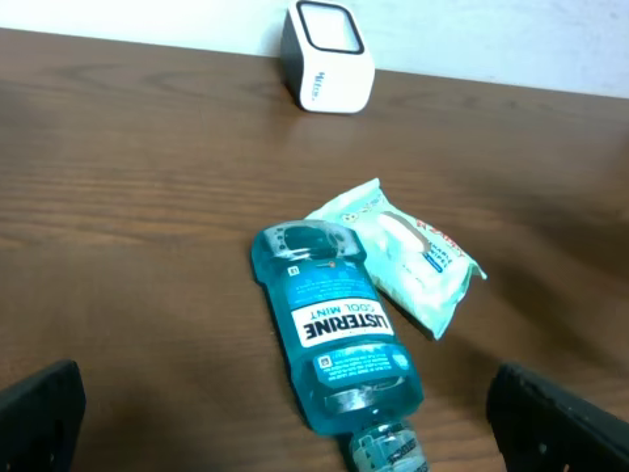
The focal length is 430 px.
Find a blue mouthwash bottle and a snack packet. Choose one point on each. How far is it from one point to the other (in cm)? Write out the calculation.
Blue mouthwash bottle: at (354, 379), depth ≈ 21.1 cm
Snack packet: at (421, 269), depth ≈ 28.7 cm
Offset in the image plane ≈ 7.6 cm
Depth offset = 28.7 − 21.1 = 7.6 cm
Distance = √(offset in the image plane² + depth offset²) = √(7.6² + 7.6²) = 10.7 cm
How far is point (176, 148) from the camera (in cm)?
38.3
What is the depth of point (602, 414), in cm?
6.9
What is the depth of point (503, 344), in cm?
29.9
